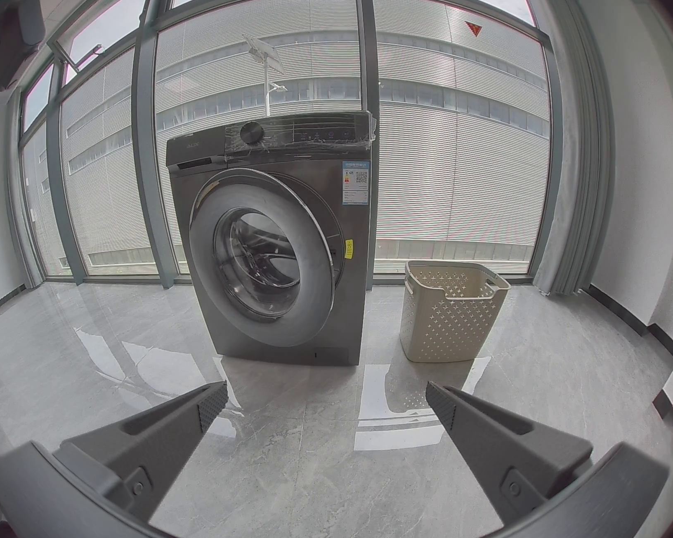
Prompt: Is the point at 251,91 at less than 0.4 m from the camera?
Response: no

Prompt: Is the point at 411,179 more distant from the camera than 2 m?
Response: no

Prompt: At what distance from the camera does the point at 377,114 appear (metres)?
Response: 0.974 m

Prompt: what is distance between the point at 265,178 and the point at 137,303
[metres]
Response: 1.460 m

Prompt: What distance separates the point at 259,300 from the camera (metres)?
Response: 0.672 m

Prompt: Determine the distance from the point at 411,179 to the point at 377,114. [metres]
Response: 0.416 m

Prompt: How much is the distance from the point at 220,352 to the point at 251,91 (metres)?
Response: 1.430 m

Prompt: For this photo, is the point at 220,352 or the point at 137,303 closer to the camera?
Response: the point at 220,352

